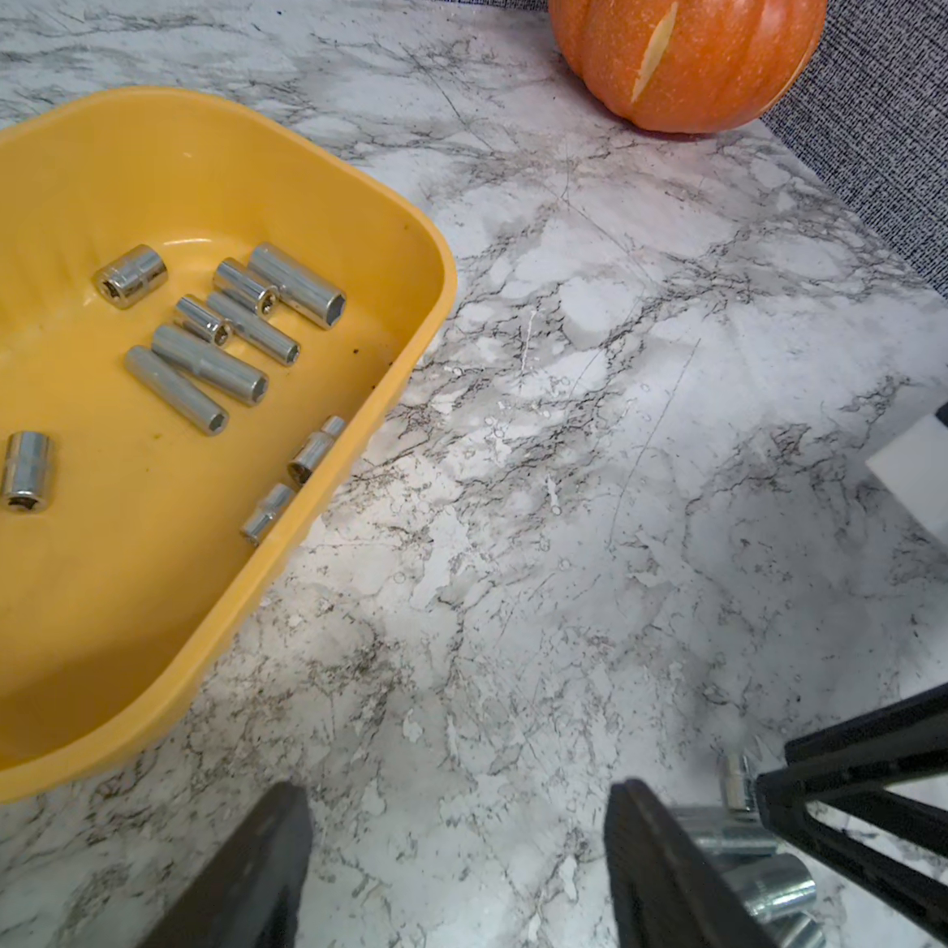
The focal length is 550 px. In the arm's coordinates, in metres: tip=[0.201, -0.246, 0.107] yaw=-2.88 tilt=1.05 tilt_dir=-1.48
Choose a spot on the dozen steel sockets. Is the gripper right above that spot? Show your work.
Dozen steel sockets: pixel (200, 354)
Spot straight below the gripper: (363, 827)
Offset right in the image ≈ -0.082 m
Offset up in the image ≈ 0.155 m
Image right, in the arm's axes = (cos(yaw), sin(yaw)) = (cos(-2.88), sin(-2.88)) = (-0.966, -0.259)
Image up, in the arm's axes = (-sin(yaw), cos(yaw)) = (0.259, -0.966)
Move = offset right · image right + offset up · image up = -0.082 · (-0.966, -0.259) + 0.155 · (0.259, -0.966) = (0.119, -0.128) m
New position = tip + move = (0.201, -0.246) + (0.119, -0.128) = (0.320, -0.374) m
Length of the move = √(0.119² + (-0.128)²) = 0.175 m
Lined up (within 0.02 m)? 0.175 ≥ 0.02, so no
